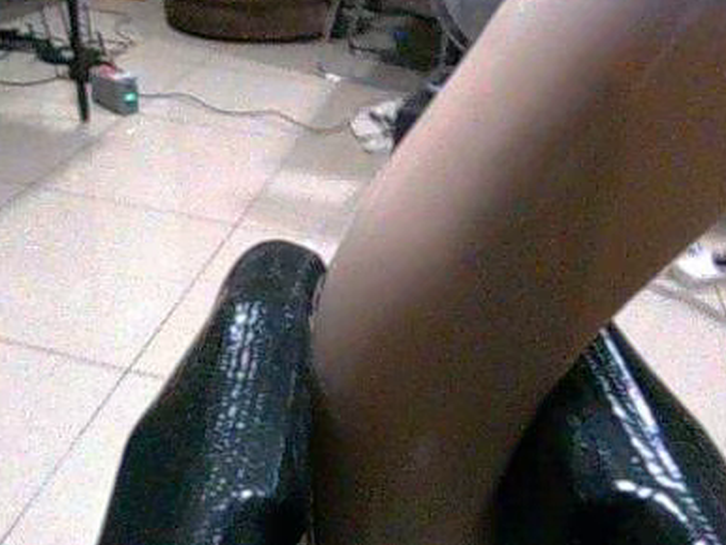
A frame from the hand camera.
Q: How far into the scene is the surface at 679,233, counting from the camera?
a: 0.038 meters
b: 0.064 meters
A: b: 0.064 meters
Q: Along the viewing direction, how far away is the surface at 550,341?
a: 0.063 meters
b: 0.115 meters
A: a: 0.063 meters
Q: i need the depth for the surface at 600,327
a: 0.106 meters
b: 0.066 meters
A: b: 0.066 meters
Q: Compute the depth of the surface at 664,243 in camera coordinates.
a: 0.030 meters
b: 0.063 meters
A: b: 0.063 meters
